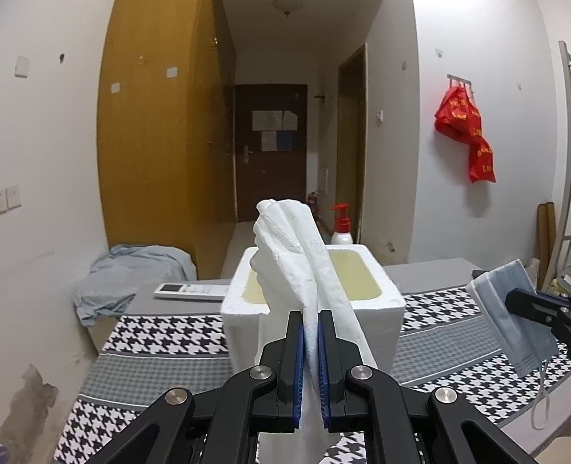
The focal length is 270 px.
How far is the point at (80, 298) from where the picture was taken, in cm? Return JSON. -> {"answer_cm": 101.3}
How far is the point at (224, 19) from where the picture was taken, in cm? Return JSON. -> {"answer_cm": 204.1}
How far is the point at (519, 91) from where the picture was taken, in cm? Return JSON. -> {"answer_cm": 127.7}
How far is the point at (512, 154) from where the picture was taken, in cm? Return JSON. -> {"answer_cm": 141.2}
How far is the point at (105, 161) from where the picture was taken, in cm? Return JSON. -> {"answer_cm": 132.2}
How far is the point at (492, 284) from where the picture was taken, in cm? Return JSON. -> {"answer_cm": 16.0}
